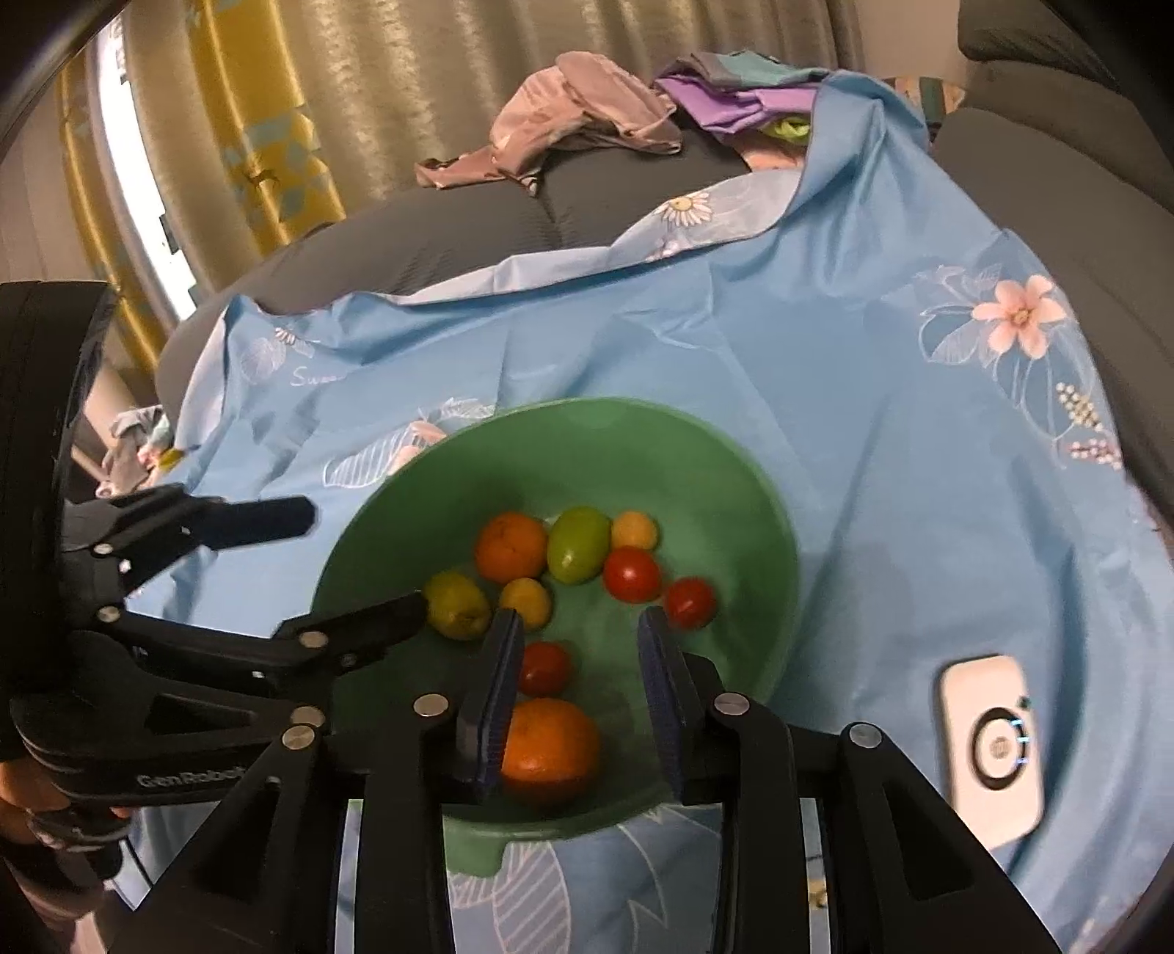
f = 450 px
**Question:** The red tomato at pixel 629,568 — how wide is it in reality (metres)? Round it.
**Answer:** Just about 0.03 metres.

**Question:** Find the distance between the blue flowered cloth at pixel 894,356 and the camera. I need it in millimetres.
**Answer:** Close to 336 millimetres.

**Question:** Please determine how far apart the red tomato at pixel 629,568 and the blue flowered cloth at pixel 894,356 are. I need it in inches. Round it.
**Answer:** Best guess: 13 inches.

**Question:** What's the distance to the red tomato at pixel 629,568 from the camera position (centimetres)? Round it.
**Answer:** The camera is 22 centimetres from the red tomato at pixel 629,568.

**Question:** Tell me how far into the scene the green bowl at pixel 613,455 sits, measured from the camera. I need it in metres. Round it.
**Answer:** 0.24 metres or so.

